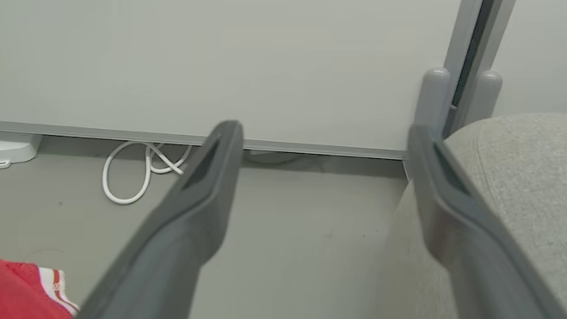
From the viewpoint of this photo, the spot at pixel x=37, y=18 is 60.6 cm away.
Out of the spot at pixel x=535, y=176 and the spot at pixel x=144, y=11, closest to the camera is the spot at pixel x=535, y=176.
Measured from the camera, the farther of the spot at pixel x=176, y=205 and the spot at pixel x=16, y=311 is the spot at pixel x=16, y=311.
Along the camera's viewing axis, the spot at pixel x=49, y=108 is 70.8 cm out.
